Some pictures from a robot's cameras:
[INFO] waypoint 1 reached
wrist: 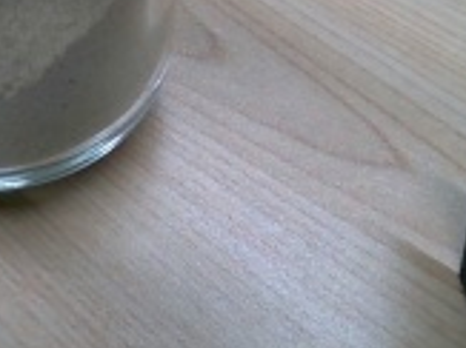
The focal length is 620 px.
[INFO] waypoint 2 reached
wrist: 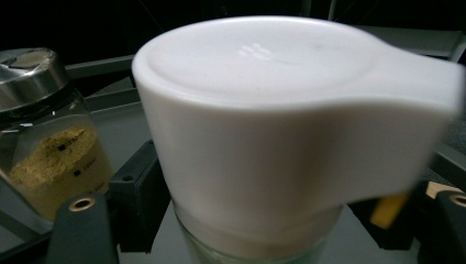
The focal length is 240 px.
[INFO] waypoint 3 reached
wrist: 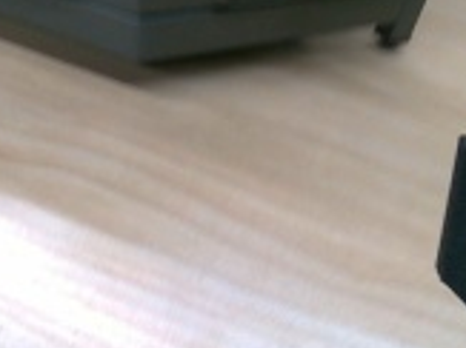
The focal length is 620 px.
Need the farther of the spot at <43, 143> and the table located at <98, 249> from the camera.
spot at <43, 143>
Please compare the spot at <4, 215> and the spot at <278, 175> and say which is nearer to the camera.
spot at <4, 215>
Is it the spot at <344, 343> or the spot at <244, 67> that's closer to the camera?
spot at <344, 343>
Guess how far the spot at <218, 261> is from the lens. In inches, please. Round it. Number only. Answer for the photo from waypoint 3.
7
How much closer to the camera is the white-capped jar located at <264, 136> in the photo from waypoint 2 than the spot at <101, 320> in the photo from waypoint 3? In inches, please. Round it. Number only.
4
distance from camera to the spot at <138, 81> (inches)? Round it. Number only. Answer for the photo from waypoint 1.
5
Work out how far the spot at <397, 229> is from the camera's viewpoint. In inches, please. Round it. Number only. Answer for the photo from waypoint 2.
3
